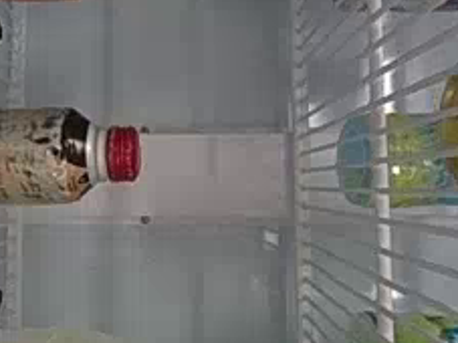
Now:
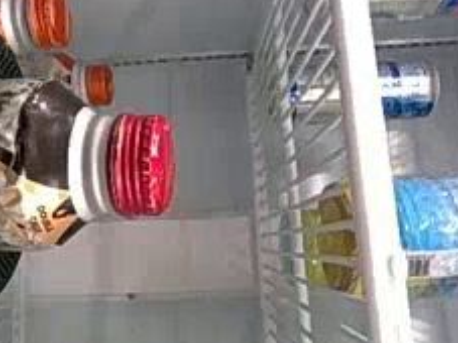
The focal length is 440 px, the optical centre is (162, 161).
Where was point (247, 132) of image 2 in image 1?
[287, 34]
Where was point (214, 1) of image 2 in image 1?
out of view
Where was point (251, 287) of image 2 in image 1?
[284, 212]
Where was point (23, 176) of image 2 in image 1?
moved
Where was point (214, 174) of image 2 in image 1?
[247, 83]
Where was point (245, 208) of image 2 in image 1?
[283, 124]
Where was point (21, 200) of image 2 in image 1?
moved
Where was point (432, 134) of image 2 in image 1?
out of view
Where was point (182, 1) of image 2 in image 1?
out of view
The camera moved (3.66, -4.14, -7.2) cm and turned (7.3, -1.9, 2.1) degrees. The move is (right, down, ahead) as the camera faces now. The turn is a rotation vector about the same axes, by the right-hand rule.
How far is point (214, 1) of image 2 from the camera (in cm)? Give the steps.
In image 1: out of view, so can't triangulate
Depth: about 40.7 cm
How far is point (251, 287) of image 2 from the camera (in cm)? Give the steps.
In image 1: (284, 212)
Lens distortion: small
Without the rotation = (284, 212) rotated by (-7.3, 1.9, -2.1) degrees = (306, 266)
Disparity in x = 306 - 251 = 55 px
Pixels from centre = 306 - 162 = 144 px
Depth = (focal length * move right - pixels from centre * move ahead) / disparity = (440 * 3.66 - 144 * (-7.2)) / 55 = (1610.4 - (-1036.8)) / 55 = 2647.2 / 55 = 48.1 cm
